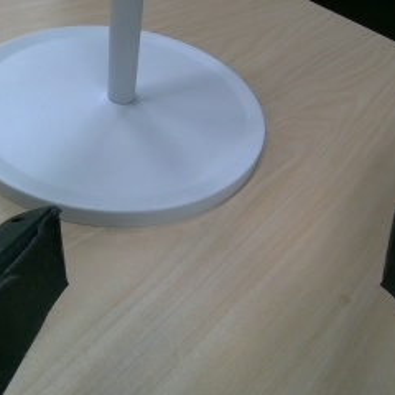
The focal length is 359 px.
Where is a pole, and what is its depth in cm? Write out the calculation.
Position in the image: (124, 48)
Opposite edges: (109, 51), (138, 52)
Span in the image = √((138 − 109)² + (52 − 51)²) = 29 px
Physical span ≈ 1.7 cm
Distance = focal length × physical span ÷ span in the image = 359 × 1.7 ÷ 29 = 21.0 cm
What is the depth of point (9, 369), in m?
0.067
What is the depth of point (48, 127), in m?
0.219
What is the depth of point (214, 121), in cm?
25.4
